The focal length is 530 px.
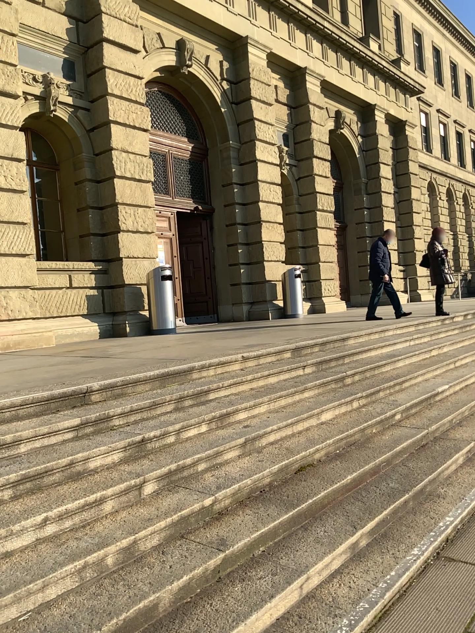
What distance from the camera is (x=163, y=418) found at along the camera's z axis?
150 inches

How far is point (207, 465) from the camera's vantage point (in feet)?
11.1

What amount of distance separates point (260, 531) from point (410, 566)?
0.85 metres

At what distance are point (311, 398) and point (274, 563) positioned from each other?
7.46ft

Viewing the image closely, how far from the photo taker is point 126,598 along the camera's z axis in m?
2.26

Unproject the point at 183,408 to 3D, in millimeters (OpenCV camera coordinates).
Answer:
(-414, 765, 4078)

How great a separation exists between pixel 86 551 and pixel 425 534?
197cm

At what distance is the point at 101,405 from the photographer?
3.75 meters

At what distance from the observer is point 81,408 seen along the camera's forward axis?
3.63 m

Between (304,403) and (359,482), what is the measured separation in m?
1.19

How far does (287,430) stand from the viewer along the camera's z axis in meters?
4.11

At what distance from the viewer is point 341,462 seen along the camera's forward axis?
12.3 ft

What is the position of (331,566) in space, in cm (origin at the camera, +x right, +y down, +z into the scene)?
(51, 138, 282)

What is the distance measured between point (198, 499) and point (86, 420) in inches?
38.0

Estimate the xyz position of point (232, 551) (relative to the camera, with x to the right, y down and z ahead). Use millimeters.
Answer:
(-20, 1239, 2688)

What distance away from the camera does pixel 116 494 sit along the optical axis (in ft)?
9.46

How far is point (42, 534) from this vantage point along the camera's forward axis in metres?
2.48
